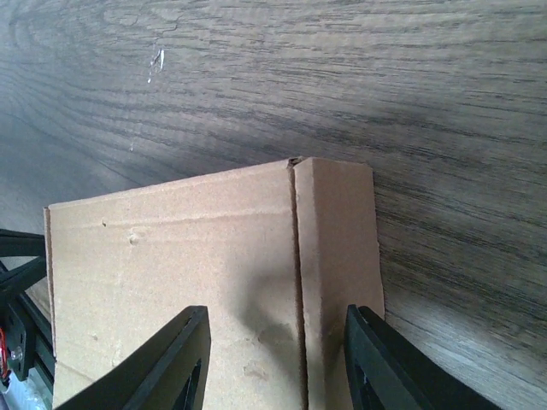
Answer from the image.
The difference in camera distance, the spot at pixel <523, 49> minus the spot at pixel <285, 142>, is -2.1 in.
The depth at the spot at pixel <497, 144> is 4.1 in.
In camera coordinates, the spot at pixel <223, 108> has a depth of 6.9 in.
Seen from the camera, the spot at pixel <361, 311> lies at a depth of 3.4 in.
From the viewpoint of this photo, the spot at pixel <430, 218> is 4.6 in away.
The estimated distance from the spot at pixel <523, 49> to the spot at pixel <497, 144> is 1.1 in.
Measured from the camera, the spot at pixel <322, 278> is 3.5 in away.
